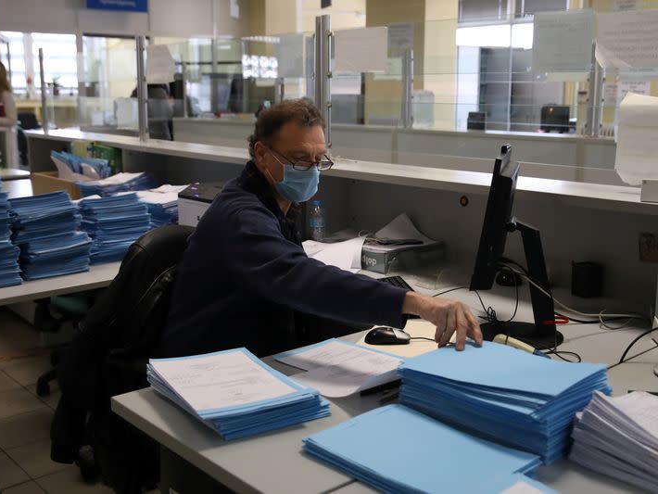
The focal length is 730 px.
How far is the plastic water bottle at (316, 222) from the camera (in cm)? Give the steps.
Endpoints: (316, 199), (316, 240)
Real span: about 16.4 cm
Apparent span = 240 - 199 = 41 px
Distance = focal length * real span / apparent span = 730 * 16.4 / 41 = 292.0 cm
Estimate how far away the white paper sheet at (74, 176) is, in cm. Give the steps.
Endpoints: (51, 156), (96, 178)
Real span: about 28.3 cm
Apparent span = sqrt((96 - 51)^2 + (178 - 156)^2) = 50 px
Distance = focal length * real span / apparent span = 730 * 28.3 / 50 = 413.2 cm
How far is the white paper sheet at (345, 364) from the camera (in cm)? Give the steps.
Endpoints: (273, 357), (402, 361)
Real span: about 27.8 cm
Apparent span = sqrt((402 - 273)^2 + (361 - 357)^2) = 129 px
Distance = focal length * real span / apparent span = 730 * 27.8 / 129 = 157.3 cm
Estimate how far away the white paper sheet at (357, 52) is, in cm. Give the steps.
Endpoints: (333, 48), (388, 48)
Real span: about 21.9 cm
Apparent span = 388 - 333 = 55 px
Distance = focal length * real span / apparent span = 730 * 21.9 / 55 = 290.7 cm
